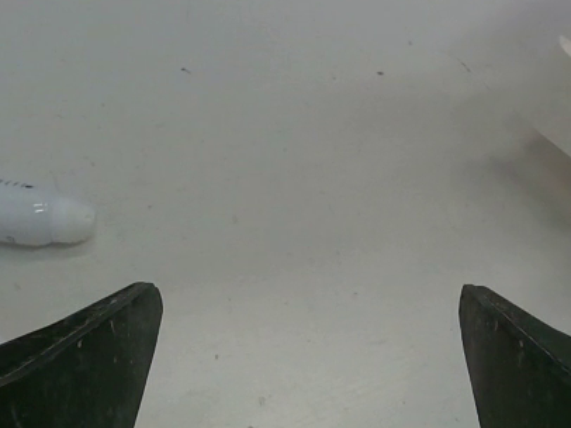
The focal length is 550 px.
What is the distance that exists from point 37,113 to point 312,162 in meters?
0.243

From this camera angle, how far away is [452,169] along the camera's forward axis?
0.535 metres

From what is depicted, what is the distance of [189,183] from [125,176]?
0.170ft

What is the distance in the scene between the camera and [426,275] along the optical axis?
0.460 m

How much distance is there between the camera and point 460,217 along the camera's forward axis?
0.502 m

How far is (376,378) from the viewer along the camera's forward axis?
402 millimetres

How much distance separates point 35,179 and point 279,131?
0.212m

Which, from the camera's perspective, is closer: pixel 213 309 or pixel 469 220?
pixel 213 309

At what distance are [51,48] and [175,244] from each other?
0.804 ft

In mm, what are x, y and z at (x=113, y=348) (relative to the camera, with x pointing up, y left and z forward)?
(-29, 37, 121)

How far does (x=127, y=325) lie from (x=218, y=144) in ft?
1.271

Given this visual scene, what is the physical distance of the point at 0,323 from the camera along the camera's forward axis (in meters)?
0.386

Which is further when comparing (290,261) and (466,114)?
(466,114)

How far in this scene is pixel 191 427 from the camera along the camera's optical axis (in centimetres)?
36.5

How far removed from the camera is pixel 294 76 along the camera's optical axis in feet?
1.883

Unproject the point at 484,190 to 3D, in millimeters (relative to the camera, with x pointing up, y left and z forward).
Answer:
(22, -194, 525)

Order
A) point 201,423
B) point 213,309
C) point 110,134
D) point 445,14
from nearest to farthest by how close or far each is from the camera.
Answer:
point 201,423, point 213,309, point 110,134, point 445,14

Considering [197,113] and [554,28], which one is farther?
[554,28]

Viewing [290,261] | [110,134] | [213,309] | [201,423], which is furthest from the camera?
[110,134]

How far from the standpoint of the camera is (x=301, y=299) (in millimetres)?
430

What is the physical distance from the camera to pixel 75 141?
48.3cm

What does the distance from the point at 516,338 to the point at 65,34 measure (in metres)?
0.557

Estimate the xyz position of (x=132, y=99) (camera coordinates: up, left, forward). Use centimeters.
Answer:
(10.4, 13.9, 52.0)
